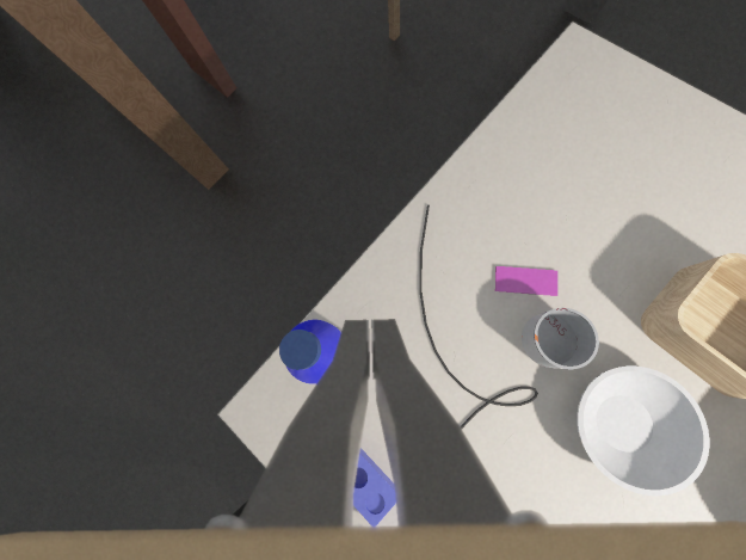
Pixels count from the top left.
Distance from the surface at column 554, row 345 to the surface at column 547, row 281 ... 7.4cm
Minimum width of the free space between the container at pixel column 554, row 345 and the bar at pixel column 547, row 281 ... 2.1cm
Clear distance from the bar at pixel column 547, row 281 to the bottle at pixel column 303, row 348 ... 17.5cm
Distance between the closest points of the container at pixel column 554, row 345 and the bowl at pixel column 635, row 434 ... 1.8cm
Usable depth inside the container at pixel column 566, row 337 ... 4.0cm
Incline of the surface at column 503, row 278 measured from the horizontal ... 1 deg
